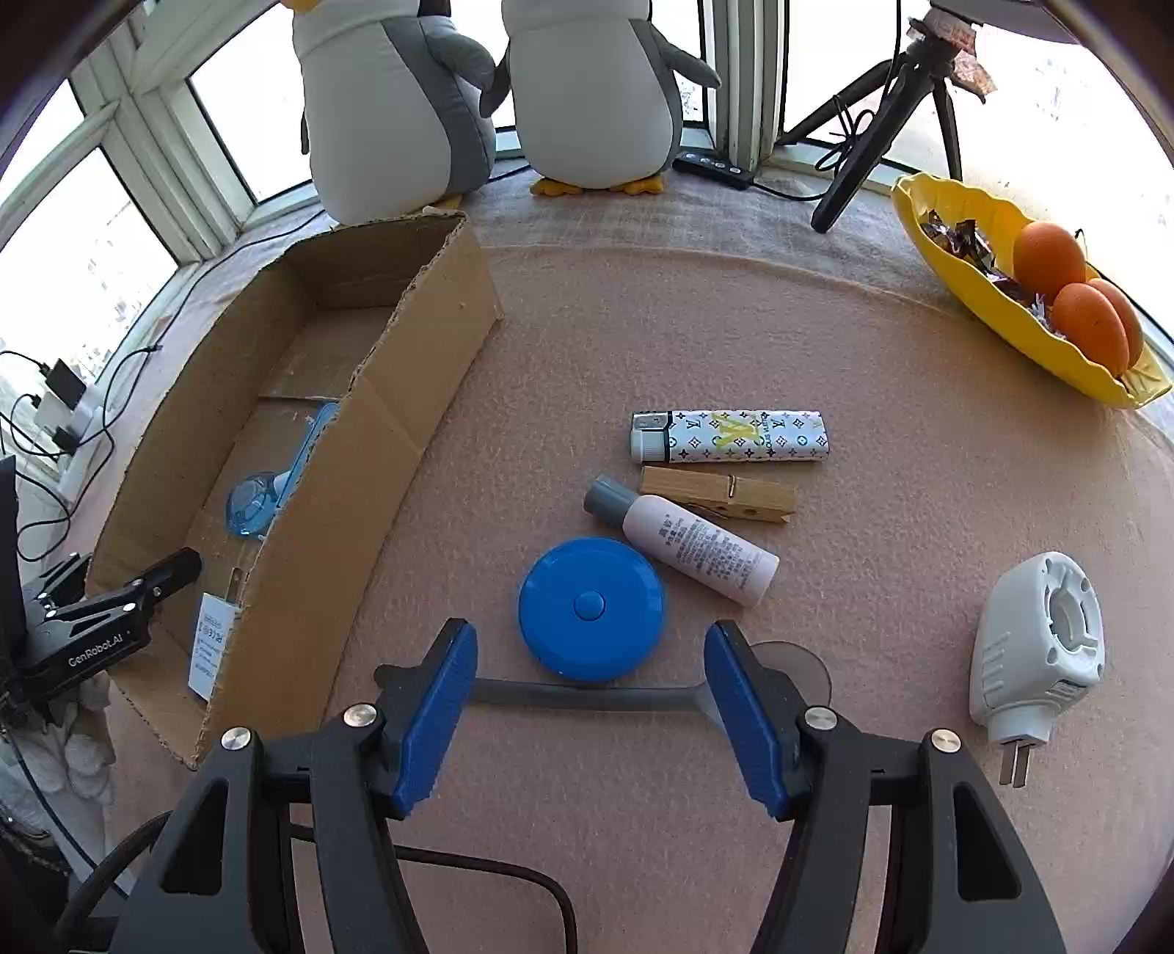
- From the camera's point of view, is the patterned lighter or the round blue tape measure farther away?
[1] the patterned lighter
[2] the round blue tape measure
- 1
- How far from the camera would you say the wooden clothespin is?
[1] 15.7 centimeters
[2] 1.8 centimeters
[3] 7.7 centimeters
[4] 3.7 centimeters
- 1
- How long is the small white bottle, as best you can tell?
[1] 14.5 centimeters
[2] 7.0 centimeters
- 2
